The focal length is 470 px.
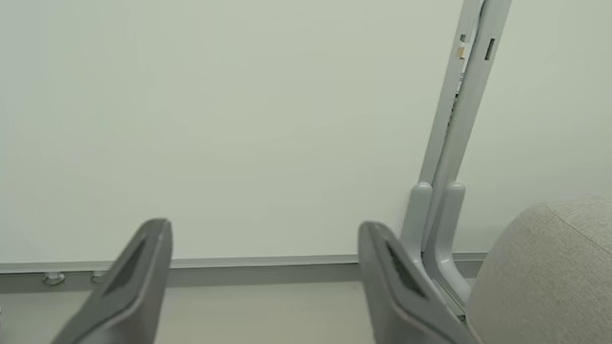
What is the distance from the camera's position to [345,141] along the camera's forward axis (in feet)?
2.674

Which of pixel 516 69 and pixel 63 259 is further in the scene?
pixel 516 69

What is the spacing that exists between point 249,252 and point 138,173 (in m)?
0.252

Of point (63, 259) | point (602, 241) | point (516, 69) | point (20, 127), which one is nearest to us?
point (602, 241)

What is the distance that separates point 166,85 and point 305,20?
0.748ft

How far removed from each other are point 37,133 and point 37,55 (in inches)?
4.62

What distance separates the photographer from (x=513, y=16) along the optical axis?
803 mm

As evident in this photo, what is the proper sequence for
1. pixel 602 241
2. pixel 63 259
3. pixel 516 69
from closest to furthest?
pixel 602 241 → pixel 63 259 → pixel 516 69

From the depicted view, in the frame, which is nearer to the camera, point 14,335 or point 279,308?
point 14,335

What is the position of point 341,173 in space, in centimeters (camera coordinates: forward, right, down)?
(83.8, 6.2, 0.3)

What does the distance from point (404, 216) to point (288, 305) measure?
0.275 meters

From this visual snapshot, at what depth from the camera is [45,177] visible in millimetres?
699

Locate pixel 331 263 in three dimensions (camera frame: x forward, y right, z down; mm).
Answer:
(909, 49, 178)

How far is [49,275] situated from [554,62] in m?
0.971

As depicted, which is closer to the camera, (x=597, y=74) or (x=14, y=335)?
(x=14, y=335)

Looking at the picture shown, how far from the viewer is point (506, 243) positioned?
0.669 m

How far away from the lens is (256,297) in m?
0.874

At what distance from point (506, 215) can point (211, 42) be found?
2.163 feet

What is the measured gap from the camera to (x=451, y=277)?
0.893 meters

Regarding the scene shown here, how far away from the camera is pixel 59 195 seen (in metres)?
0.716

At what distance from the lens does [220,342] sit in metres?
0.753

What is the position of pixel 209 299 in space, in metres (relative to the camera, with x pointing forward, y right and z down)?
(0.850, -0.179, 0.238)

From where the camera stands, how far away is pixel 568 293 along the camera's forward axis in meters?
0.553
